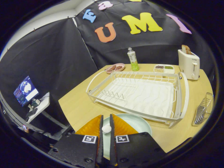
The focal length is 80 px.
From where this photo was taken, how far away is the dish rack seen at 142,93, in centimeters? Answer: 34.3
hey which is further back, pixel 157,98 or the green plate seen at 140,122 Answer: pixel 157,98
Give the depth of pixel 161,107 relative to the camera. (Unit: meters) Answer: 0.235
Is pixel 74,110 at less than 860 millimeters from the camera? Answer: yes
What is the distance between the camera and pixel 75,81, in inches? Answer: 36.7
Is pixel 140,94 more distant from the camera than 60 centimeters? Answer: no
